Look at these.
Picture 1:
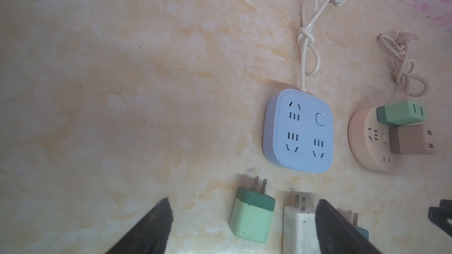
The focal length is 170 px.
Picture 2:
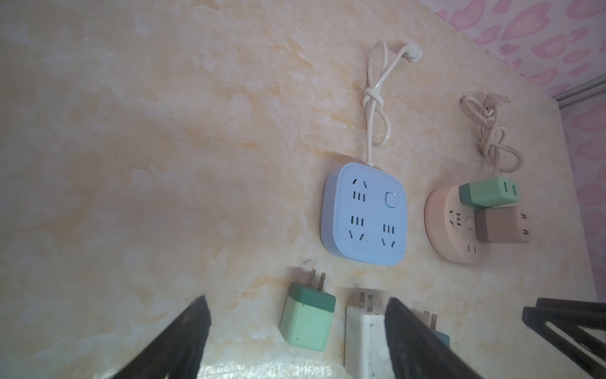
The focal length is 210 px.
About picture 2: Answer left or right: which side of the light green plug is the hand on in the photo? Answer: left
